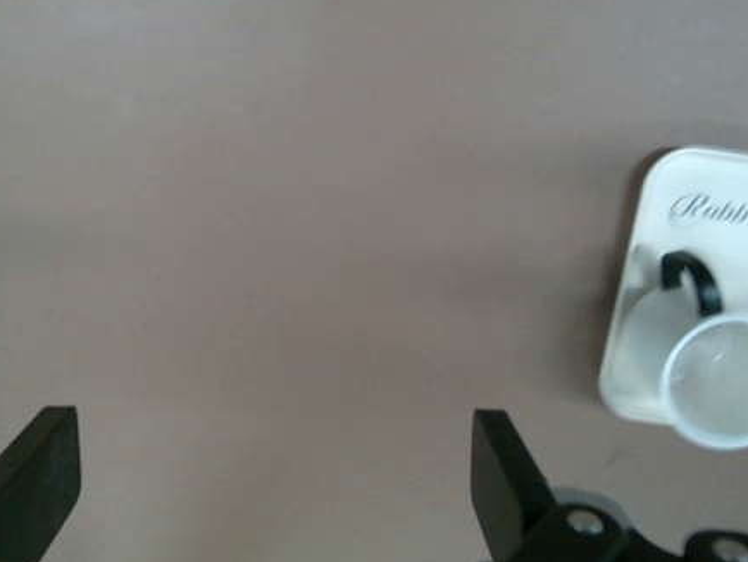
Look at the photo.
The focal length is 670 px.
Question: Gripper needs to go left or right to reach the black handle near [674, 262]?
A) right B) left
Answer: A

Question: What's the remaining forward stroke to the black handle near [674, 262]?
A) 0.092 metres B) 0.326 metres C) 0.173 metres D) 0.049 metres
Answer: B

